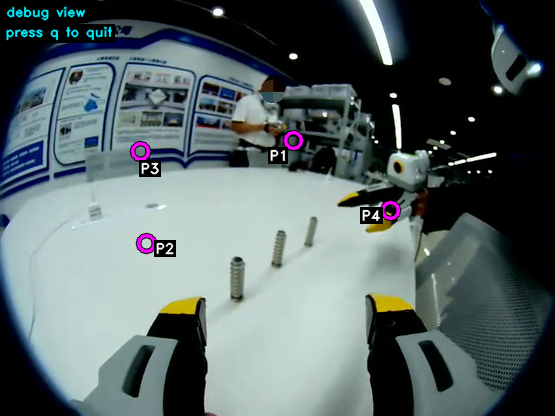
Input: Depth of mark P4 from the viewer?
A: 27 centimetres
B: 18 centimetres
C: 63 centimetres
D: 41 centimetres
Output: A
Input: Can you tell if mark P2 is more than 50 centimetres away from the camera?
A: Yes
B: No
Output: B
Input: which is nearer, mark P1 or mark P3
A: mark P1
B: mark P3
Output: B
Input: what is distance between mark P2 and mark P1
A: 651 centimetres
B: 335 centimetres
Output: B
